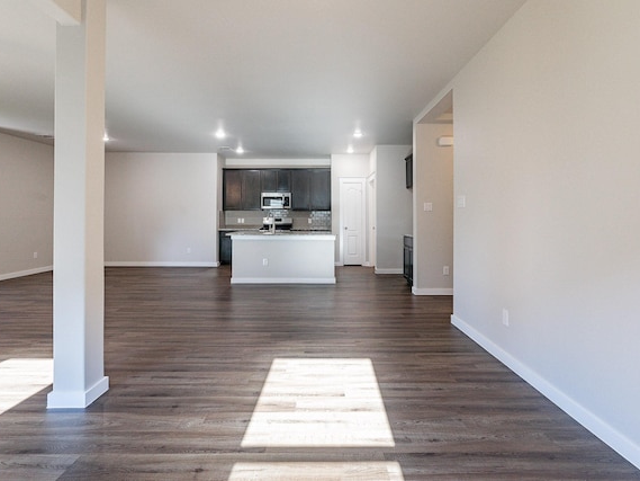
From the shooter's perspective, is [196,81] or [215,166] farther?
[215,166]

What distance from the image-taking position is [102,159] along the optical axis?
7.30ft

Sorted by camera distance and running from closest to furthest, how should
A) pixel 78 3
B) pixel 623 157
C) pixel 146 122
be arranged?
pixel 623 157, pixel 78 3, pixel 146 122

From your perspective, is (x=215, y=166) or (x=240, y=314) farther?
(x=215, y=166)

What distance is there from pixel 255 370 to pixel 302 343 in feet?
2.16

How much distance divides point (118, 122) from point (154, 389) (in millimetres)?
4992

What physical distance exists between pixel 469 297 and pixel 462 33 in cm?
227

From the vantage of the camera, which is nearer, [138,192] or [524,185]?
[524,185]

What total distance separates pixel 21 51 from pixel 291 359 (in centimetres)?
371

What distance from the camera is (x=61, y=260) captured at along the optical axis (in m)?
2.02

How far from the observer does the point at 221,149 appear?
8048mm

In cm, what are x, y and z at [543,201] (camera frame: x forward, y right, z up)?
(222, 139, 24)

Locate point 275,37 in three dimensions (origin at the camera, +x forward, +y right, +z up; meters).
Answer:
(3.01, -0.37, 1.68)

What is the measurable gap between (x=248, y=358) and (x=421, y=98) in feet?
11.8

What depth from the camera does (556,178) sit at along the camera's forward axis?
6.89ft

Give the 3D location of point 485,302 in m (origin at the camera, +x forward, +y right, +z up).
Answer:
(3.07, 1.41, -0.53)

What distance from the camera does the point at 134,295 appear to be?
206 inches

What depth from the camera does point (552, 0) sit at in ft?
7.04

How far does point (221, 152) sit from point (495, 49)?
6.73 m

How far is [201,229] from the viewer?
8.60 meters

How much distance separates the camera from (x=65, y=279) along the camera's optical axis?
2.03 metres

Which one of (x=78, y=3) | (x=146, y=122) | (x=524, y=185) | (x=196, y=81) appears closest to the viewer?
(x=78, y=3)

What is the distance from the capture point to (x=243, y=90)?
167 inches
